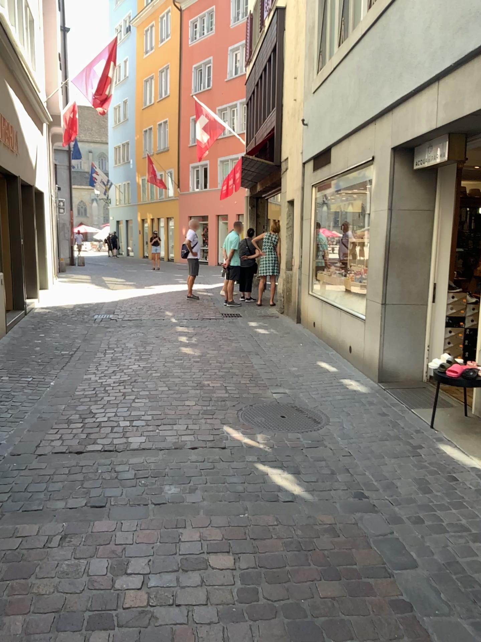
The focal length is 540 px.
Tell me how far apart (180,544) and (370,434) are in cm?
195

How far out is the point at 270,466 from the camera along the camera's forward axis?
11.0ft

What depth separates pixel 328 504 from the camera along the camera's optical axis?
289 centimetres

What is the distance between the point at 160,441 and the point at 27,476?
889mm

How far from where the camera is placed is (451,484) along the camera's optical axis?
314 cm

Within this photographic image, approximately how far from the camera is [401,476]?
324cm

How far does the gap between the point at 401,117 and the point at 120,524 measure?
3922 millimetres

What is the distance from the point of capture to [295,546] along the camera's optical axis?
2457 millimetres

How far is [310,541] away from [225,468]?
90 centimetres

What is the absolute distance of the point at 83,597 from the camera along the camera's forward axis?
2.08 meters

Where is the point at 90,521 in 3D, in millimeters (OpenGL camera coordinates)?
(-742, -992, -2635)

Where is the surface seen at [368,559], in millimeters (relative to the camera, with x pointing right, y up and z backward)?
(565, -1070, -2396)

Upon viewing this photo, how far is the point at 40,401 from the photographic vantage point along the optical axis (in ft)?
14.8

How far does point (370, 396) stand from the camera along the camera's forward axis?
488 centimetres

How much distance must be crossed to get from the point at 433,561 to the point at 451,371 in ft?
6.23

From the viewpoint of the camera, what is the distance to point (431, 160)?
4.43 m

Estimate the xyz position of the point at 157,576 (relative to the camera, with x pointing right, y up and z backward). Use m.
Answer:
(-0.34, -1.06, -2.21)

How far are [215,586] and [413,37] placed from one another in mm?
4176
